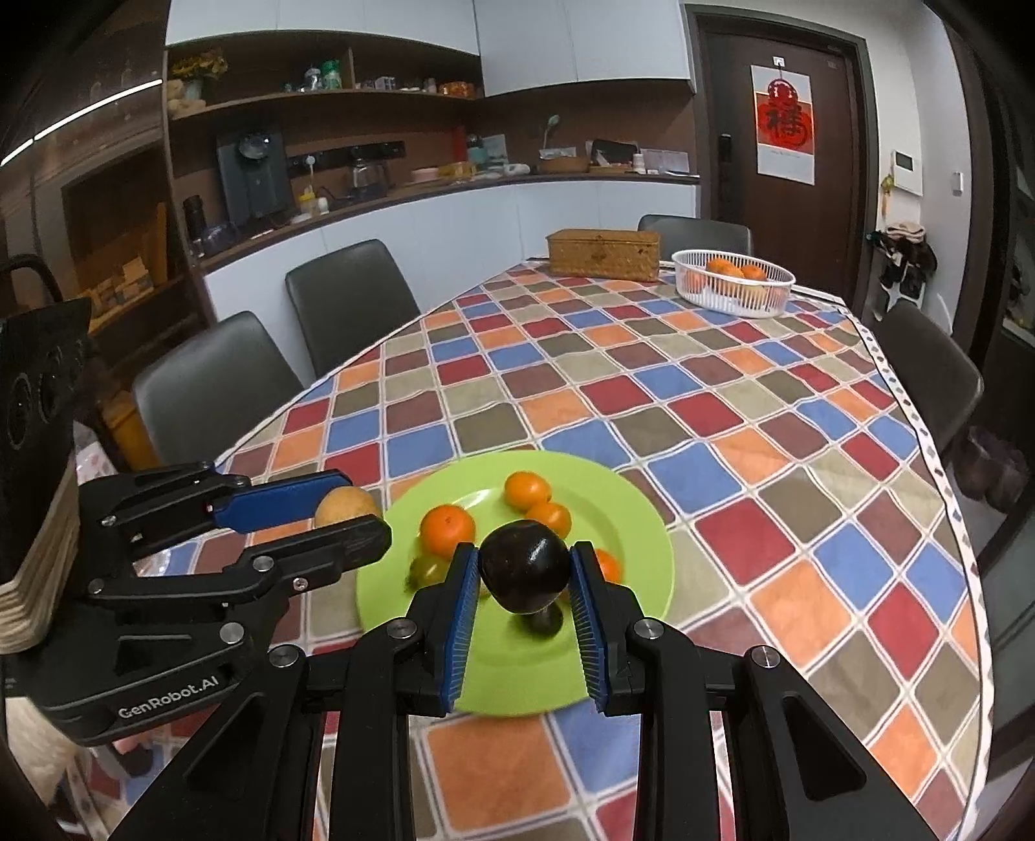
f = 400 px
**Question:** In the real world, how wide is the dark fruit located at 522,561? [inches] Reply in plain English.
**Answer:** A gripper closing on the dark fruit located at 522,561 needs an opening of about 1.1 in.

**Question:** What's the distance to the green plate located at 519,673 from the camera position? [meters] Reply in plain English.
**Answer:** The estimated depth of the green plate located at 519,673 from the camera is 0.202 m.

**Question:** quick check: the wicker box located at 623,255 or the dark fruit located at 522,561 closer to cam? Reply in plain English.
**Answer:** Of the two, the wicker box located at 623,255 and the dark fruit located at 522,561, the one nearest the camera is the dark fruit.

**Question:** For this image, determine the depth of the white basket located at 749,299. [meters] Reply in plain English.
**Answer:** From where the picture was taken, the white basket located at 749,299 is about 0.591 m away.

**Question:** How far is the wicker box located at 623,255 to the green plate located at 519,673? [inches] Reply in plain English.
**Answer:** A straight line from the wicker box located at 623,255 to the green plate located at 519,673 would be 32.4 in long.

